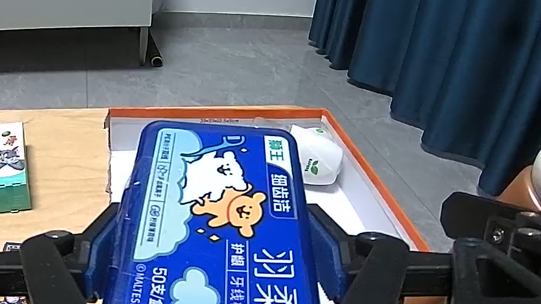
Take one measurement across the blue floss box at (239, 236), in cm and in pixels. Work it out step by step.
Physical size ≈ 5.4 cm
Edges: (114, 233), (309, 238)
Apparent size = √((309 - 114)² + (238 - 233)²) = 195 px
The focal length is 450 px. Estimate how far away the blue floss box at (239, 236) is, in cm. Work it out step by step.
Distance = focal length × physical size / apparent size = 450 × 5.4 / 195 = 12.5 cm
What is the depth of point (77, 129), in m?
0.470
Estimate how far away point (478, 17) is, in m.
1.030
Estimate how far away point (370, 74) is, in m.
1.534
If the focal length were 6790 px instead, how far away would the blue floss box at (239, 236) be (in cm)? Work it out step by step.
Distance = focal length × physical size / apparent size = 6790 × 5.4 / 195 = 188.0 cm
